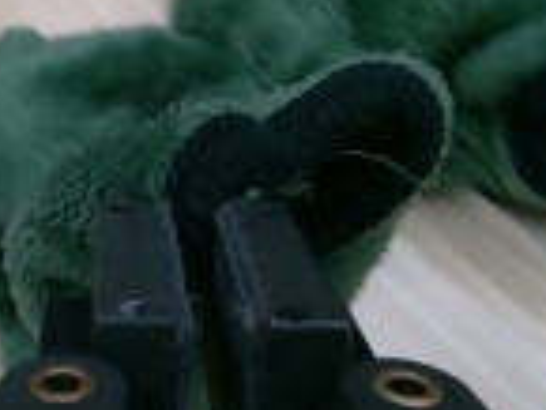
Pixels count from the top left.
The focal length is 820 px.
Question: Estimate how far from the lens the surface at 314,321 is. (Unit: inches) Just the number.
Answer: 3.0

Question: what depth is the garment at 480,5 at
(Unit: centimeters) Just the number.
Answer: 19.9

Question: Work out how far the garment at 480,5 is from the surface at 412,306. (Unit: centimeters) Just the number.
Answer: 7.3

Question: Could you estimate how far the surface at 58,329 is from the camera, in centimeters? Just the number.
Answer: 8.4

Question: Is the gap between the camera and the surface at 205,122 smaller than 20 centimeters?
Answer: yes

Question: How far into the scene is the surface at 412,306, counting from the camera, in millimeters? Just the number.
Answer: 211

